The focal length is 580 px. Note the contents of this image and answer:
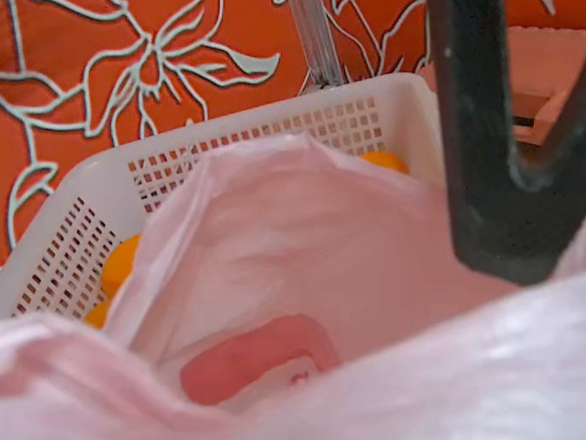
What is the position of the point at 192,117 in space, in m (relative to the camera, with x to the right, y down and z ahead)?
(-0.118, -0.121, 0.764)

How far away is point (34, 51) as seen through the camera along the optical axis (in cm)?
60.9

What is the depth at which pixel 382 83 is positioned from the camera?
1.807 ft

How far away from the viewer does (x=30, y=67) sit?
60.8cm

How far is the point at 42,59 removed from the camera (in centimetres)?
61.5

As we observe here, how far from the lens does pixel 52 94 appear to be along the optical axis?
0.628 meters

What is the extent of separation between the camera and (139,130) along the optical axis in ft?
2.332

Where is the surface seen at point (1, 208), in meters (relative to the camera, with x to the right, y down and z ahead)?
(-0.272, -0.010, 0.608)

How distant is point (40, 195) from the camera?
0.633 metres

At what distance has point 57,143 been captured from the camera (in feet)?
2.096

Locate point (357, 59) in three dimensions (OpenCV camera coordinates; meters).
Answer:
(0.106, -0.231, 0.892)

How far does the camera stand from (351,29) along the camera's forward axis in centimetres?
86.6

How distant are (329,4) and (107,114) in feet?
1.221
